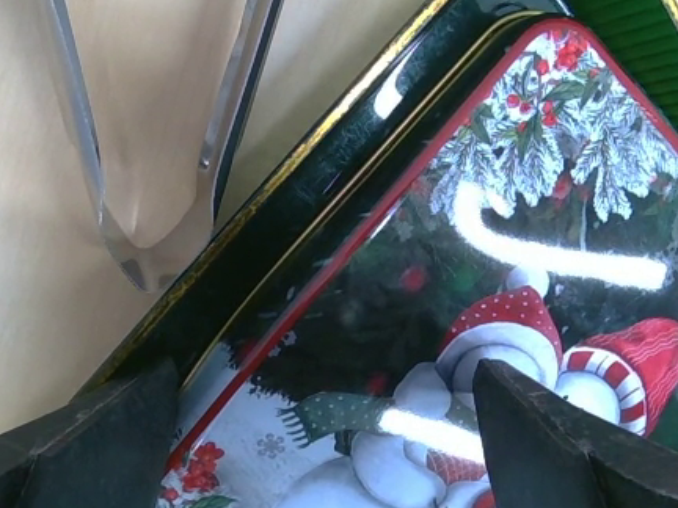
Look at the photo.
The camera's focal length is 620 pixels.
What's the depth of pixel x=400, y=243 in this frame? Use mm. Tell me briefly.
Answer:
In camera coordinates, pixel x=400, y=243 has a depth of 136 mm.
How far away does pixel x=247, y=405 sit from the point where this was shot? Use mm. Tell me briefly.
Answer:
The camera depth at pixel x=247, y=405 is 139 mm.
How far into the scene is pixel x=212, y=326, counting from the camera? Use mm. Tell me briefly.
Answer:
Along the camera's viewing axis, pixel x=212, y=326 is 142 mm out.
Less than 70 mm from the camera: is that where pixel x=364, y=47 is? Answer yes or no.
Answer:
No.
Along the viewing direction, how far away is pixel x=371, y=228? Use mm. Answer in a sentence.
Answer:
From the viewpoint of this photo, pixel x=371, y=228 is 134 mm away.
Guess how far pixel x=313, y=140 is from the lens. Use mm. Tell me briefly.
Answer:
The photo places pixel x=313, y=140 at a depth of 133 mm.
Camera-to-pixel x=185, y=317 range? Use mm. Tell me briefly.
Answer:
The distance between the lens and pixel x=185, y=317 is 138 mm.
